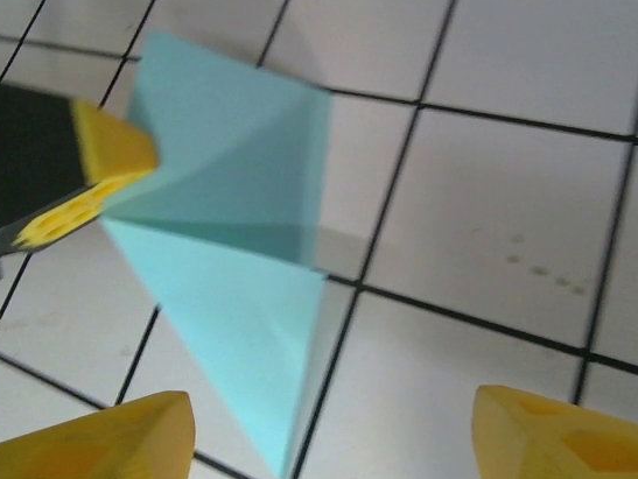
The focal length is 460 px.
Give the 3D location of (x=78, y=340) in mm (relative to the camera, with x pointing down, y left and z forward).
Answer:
(56, 132, 250)

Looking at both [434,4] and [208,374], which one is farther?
[434,4]

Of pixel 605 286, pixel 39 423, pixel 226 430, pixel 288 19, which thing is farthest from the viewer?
pixel 288 19

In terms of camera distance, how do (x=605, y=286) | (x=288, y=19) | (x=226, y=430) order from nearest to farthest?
(x=605, y=286) → (x=226, y=430) → (x=288, y=19)

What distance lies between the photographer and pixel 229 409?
217 mm

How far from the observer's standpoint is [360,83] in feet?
0.828

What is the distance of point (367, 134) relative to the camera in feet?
0.794

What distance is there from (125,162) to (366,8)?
166 mm

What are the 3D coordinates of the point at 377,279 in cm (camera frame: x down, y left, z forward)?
(1.9, -2.8, 21.8)

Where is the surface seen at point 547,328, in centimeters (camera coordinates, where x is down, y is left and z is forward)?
(3.8, -9.7, 19.3)

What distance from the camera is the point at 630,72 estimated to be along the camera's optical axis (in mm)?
216

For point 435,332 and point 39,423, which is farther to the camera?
point 39,423

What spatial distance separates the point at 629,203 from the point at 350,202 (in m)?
0.125

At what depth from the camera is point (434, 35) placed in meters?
0.249

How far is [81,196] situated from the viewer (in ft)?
0.577

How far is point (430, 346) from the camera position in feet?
0.666

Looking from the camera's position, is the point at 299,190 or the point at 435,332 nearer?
the point at 435,332

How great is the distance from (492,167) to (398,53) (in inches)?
3.33

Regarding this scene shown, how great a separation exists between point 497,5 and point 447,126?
0.249 feet

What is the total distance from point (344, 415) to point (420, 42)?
19.6 cm

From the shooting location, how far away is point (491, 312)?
201 millimetres

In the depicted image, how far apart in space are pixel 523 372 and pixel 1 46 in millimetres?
409

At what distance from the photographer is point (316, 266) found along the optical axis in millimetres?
228
